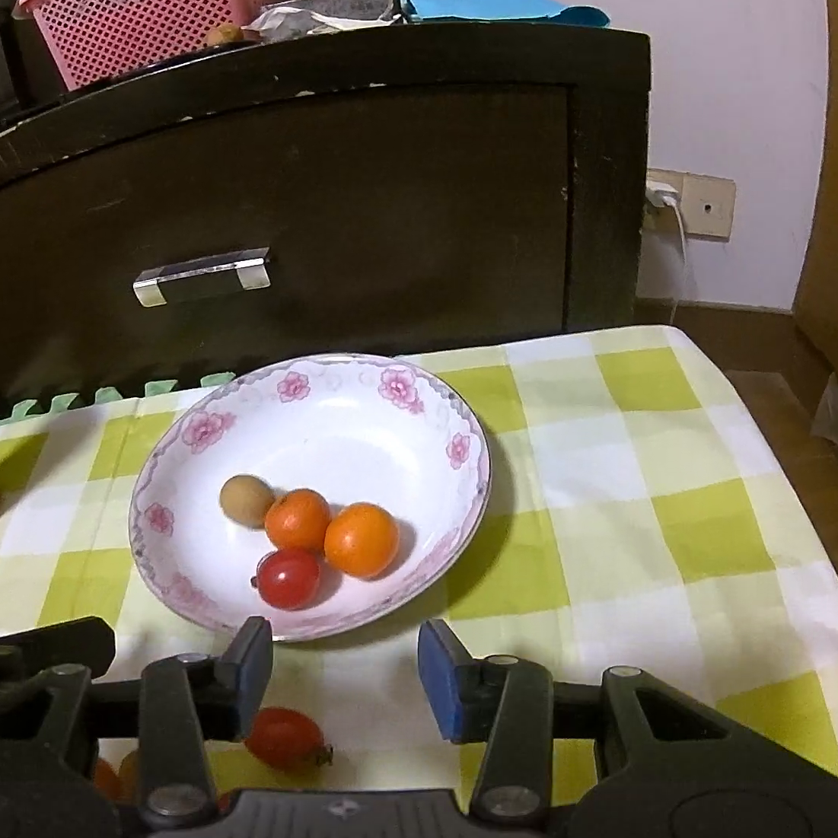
To bring the brown longan to the white flowered bowl @ column 436, row 422, should the robot move it toward the left or the right side of the image?

Right.

I'm curious, is the red cherry tomato @ column 288, row 576 narrower than 1cm? Return a boolean.

False

Where is the red cherry tomato @ column 288, row 576 relative to the white flowered bowl @ column 436, row 422 in the image, left or right?

Left.

From the red cherry tomato @ column 288, row 576, is the white flowered bowl @ column 436, row 422 down or up in the frame?

Up.

